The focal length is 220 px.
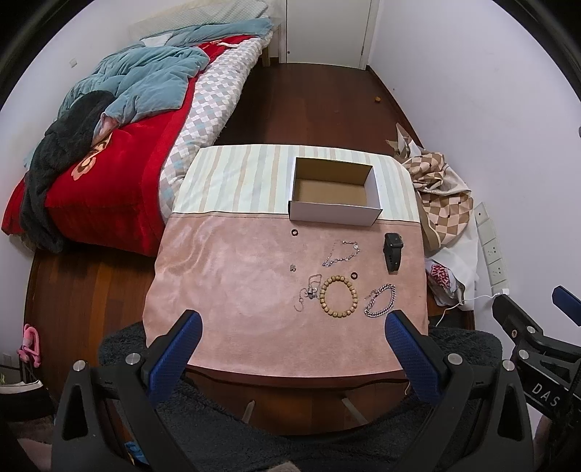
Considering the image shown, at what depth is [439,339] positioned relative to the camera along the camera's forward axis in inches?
15.93

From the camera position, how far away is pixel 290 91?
1.445 m

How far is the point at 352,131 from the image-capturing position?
4.090ft

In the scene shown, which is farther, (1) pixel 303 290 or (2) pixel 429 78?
(2) pixel 429 78

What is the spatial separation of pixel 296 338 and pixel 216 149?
51.1 cm

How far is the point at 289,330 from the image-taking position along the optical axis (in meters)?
0.371

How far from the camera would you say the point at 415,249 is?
440mm

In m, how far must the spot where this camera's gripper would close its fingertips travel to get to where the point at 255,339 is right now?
0.272

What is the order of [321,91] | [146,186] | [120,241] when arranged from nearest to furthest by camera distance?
[146,186] < [120,241] < [321,91]

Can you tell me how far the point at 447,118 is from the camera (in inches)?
32.06

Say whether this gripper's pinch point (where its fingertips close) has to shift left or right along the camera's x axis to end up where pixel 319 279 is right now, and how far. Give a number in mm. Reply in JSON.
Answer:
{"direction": "right", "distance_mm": 51}

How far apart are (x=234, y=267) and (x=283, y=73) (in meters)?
2.045

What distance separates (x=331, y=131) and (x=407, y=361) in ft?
4.566

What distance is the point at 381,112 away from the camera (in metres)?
1.378

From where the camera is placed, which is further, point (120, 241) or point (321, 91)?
point (321, 91)

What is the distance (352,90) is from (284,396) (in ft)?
6.909

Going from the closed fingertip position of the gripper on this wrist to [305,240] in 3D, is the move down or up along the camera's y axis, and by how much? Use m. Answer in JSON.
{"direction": "up", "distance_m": 0.048}

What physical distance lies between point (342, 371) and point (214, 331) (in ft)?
0.789

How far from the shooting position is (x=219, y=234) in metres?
0.444

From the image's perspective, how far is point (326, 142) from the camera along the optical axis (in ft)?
3.899

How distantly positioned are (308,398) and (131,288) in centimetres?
87.2

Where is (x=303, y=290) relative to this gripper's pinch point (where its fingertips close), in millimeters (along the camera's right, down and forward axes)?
(22, 46, 272)

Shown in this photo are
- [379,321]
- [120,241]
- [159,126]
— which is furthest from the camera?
[120,241]

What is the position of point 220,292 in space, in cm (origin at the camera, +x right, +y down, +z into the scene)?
(-13.2, 8.5, 39.6)

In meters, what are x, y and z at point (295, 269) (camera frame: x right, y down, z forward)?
(0.006, 0.044, 0.417)

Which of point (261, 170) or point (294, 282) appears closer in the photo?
point (294, 282)

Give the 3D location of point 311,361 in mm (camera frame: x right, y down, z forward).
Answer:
(33, 198, 349)
